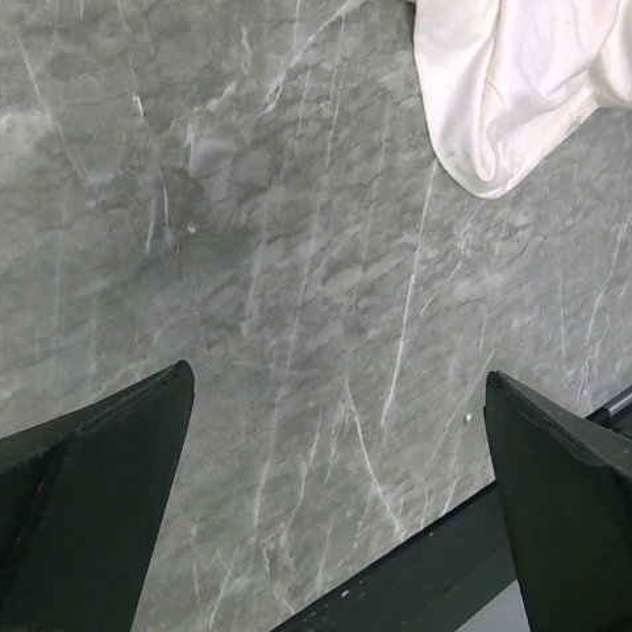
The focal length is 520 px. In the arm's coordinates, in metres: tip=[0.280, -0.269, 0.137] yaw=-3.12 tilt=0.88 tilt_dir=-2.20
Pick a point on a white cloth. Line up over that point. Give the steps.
White cloth: at (512, 71)
Going straight down, the gripper lands at: (194, 308)
Gap right in the image ≈ 0.182 m
Gap up in the image ≈ 0.126 m
Image right, in the arm's axes = (cos(yaw), sin(yaw)) = (cos(-3.12), sin(-3.12)) = (-1.000, -0.022)
Image up, in the arm's axes = (-sin(yaw), cos(yaw)) = (0.022, -1.000)
Move = gap right × image right + gap up × image up = 0.182 × (-1.000, -0.022) + 0.126 × (0.022, -1.000) = (-0.179, -0.130) m
Target = tip + move = (0.280, -0.269) + (-0.179, -0.130) = (0.101, -0.399) m
Distance to move = √((-0.179)² + (-0.130)²) = 0.221 m
Lined up to begin with (within 0.02 m)? 0.221 ≥ 0.02, so no
